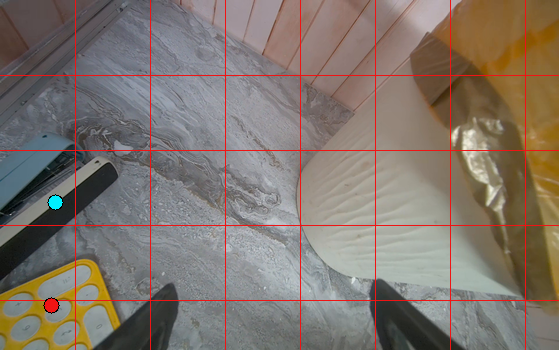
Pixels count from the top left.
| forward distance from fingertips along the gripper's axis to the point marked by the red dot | 4.9 cm |
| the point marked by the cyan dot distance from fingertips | 21.4 cm |
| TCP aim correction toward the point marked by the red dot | left 19.5 cm and down 8.1 cm |
